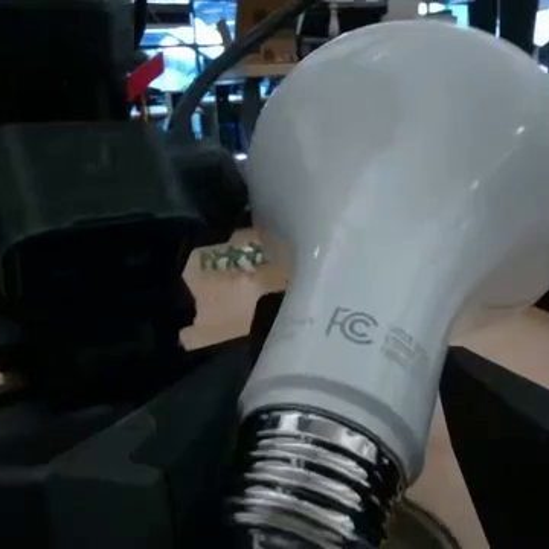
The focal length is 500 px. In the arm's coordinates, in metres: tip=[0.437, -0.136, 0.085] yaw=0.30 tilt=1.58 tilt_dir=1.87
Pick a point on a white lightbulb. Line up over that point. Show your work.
White lightbulb: pixel (417, 199)
Spot straight below the gripper: (346, 359)
Offset right in the picture: about 0.016 m
Offset up in the picture: about 0.004 m
Picture right, in the arm's axes = (cos(yaw), sin(yaw)) = (cos(0.30), sin(0.30)) = (0.955, 0.296)
Picture up, in the arm's axes = (-sin(yaw), cos(yaw)) = (-0.296, 0.955)
Move = offset right * picture right + offset up * picture up = 0.016 * (0.955, 0.296) + 0.004 * (-0.296, 0.955) = (0.014, 0.009) m
Target = tip + move = (0.437, -0.136) + (0.014, 0.009) = (0.451, -0.127) m
Distance to move = sqrt(0.014^2 + 0.009^2) = 0.017 m
Lined up already (within 0.02 m)? 0.017 < 0.02, so yes
